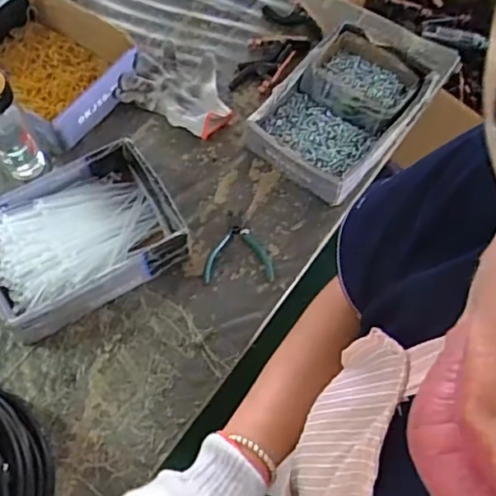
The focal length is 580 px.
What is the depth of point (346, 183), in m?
0.823
